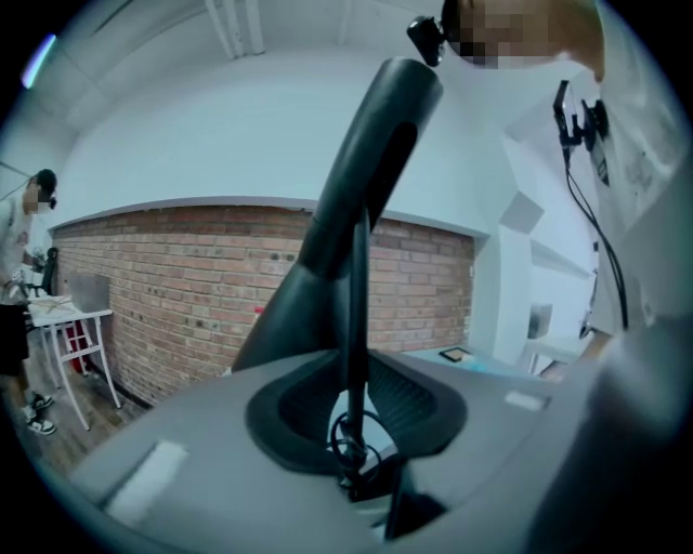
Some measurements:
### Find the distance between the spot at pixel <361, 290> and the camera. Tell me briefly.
The spot at pixel <361, 290> has a depth from the camera of 10.5 cm.

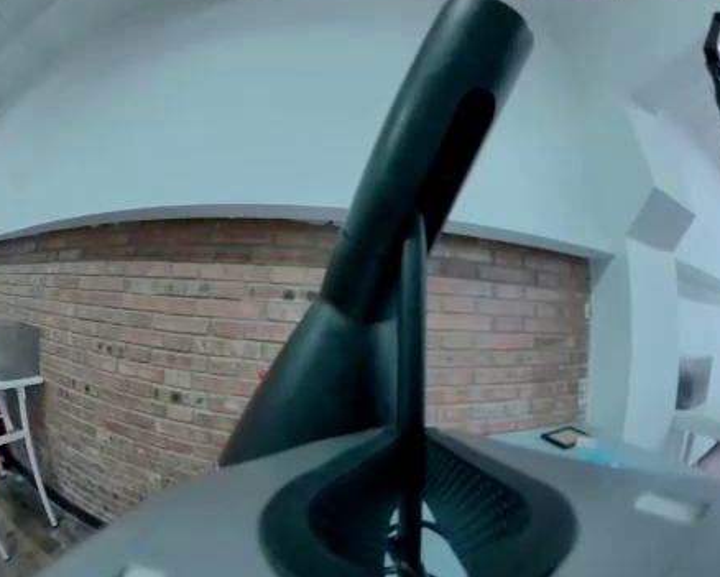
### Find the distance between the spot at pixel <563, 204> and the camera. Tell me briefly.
The spot at pixel <563, 204> has a depth from the camera of 65.4 cm.

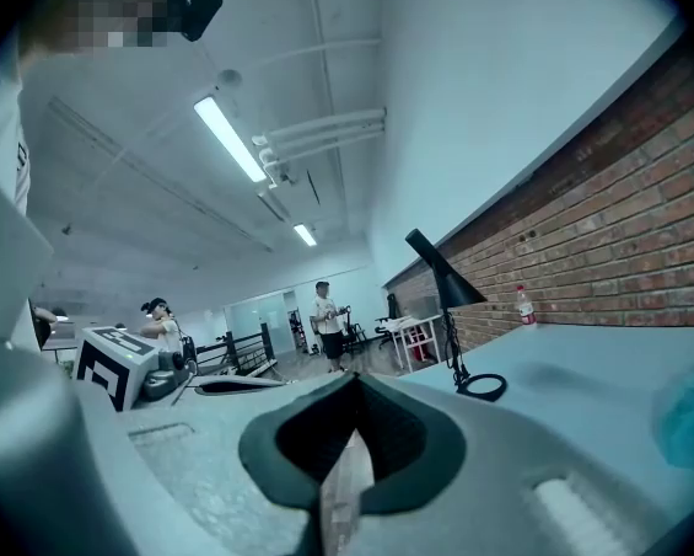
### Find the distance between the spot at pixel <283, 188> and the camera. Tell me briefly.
The spot at pixel <283, 188> has a depth from the camera of 225.6 cm.

